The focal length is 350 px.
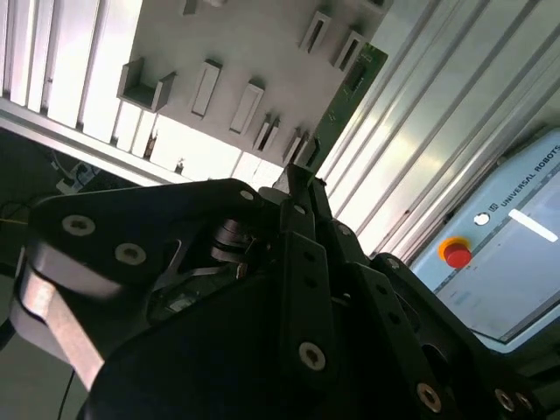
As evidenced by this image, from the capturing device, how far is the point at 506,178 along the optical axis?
0.367 metres

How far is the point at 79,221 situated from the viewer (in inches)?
2.98

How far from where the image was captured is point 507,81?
35.0 cm

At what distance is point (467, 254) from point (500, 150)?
12.3 centimetres

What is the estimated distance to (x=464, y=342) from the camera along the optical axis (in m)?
0.096

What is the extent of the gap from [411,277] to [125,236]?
93mm

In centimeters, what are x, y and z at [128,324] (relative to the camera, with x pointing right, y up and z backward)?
(-3.1, -2.4, -7.1)

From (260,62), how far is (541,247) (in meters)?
0.400

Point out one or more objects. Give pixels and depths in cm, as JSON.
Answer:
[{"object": "ram", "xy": [349, 87], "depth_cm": 16.4}]

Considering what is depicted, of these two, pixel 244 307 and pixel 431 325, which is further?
pixel 431 325

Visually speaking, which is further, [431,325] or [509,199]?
[509,199]

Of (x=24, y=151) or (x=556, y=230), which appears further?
(x=24, y=151)

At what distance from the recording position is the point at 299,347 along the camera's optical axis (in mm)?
65

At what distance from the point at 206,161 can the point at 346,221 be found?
19.1 cm

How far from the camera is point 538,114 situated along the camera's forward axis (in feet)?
1.200

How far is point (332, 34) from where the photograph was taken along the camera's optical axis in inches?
12.82

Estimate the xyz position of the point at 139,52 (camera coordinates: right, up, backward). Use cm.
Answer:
(-13.8, 15.4, -34.1)

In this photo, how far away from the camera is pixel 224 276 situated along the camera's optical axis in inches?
4.43
